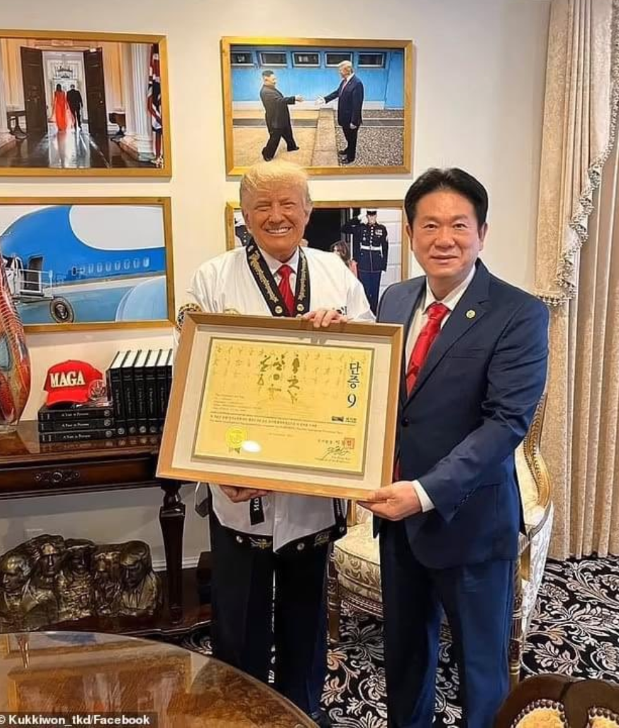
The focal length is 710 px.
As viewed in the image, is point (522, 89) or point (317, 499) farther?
point (522, 89)

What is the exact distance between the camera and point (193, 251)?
9.40 ft

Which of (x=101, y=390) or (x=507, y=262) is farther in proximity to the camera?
(x=507, y=262)

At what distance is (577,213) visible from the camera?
9.62ft

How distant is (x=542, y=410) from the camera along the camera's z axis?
2527mm

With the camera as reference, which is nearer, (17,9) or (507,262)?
(17,9)

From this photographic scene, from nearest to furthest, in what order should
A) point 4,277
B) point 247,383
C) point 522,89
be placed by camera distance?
point 247,383, point 4,277, point 522,89

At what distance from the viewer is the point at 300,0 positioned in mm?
2764

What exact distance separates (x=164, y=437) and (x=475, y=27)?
7.32ft

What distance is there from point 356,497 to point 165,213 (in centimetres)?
165

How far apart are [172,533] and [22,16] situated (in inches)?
77.2

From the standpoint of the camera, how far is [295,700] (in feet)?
6.78

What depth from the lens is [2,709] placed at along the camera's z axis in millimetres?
1251

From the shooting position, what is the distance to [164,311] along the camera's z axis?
286 cm

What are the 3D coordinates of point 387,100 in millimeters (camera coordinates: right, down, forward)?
(316, -1073, 2877)

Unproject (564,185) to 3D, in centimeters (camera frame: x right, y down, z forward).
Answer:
(106, -74, 294)

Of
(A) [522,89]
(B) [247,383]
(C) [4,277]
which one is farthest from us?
(A) [522,89]

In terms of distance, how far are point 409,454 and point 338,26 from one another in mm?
1918

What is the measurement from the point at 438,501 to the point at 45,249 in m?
1.88

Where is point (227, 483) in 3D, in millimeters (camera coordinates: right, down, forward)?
(-191, 279, 1642)

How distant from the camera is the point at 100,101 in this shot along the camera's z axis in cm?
267

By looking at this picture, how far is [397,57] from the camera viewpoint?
9.34ft

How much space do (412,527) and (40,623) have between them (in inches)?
63.0
